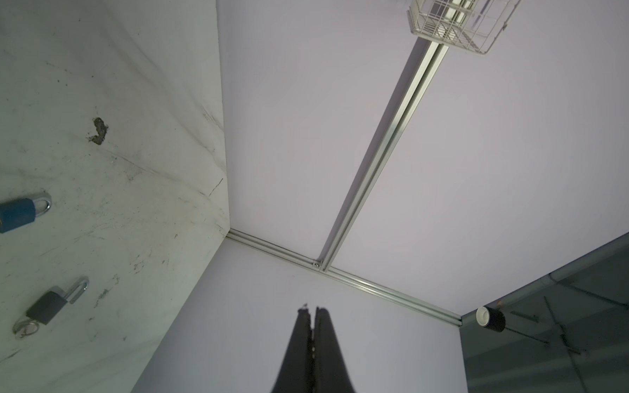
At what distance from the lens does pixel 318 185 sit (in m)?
0.672

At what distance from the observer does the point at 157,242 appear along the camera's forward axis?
48.2 cm

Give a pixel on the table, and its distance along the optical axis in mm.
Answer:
(92, 72), 258 mm

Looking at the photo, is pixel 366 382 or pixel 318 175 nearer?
pixel 318 175

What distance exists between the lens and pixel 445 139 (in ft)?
1.563

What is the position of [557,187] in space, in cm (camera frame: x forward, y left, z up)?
(48.4, -49.8, 1.8)

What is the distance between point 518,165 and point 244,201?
73.0 cm

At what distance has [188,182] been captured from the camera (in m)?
0.519

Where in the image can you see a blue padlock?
[14, 215]

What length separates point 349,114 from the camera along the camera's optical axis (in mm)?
510

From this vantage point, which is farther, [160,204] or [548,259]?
[548,259]

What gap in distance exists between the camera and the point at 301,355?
7.0 centimetres

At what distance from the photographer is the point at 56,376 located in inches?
13.80

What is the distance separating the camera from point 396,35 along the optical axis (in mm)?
397

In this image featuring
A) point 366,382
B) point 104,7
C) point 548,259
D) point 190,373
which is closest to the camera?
point 104,7

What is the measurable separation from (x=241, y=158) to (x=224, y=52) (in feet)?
0.854

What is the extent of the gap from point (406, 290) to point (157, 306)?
79.2cm

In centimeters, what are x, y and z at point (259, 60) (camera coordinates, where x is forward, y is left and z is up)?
(48.2, 11.3, 26.3)

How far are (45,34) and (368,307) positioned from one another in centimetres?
96.2
